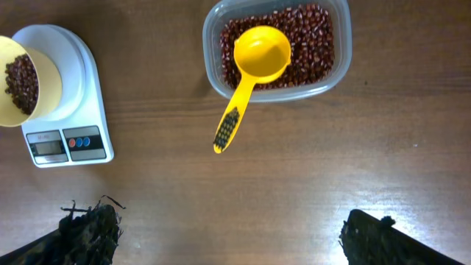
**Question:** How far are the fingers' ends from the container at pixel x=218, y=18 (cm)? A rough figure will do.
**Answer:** ~25 centimeters.

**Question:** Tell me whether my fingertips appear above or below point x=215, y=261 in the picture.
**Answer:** Above.

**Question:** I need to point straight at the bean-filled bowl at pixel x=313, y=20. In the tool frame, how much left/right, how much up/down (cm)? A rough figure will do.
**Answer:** 9 centimeters to the right, 7 centimeters up.

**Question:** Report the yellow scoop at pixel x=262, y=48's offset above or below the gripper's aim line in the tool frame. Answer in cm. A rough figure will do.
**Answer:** 4 centimeters up.

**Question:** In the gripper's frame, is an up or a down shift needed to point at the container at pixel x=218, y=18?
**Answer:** Up.

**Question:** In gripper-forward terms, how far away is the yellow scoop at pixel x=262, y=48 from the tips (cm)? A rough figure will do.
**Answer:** ~23 centimeters.

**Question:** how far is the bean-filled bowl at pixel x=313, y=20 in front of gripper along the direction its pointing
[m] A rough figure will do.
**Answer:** ~0.23 meters.

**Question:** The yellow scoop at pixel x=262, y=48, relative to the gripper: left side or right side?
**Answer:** Right.

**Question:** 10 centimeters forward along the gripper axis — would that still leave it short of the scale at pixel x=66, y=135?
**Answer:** Yes.

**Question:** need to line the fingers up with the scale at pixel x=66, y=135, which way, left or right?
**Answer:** Left.

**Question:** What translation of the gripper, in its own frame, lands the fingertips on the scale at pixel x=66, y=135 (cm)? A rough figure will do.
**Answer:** 27 centimeters to the left, 9 centimeters down, 28 centimeters forward.

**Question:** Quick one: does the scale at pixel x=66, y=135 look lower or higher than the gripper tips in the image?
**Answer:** Higher.

